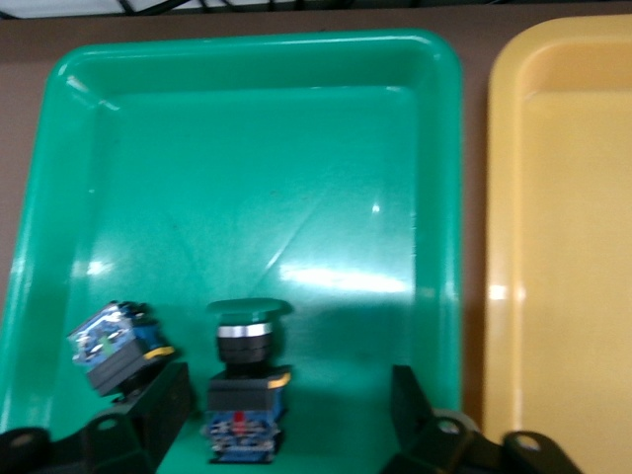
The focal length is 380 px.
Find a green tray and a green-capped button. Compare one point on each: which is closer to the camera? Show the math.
Green tray: at (258, 148), depth ≈ 23.5 cm
Green-capped button: at (248, 381), depth ≈ 18.5 cm
Compare the depths: 18.5 < 23.5
Answer: green-capped button
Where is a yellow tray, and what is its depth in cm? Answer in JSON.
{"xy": [573, 248], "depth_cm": 19.9}
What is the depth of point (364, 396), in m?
0.204
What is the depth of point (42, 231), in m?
0.227
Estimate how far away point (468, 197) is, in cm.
21.3
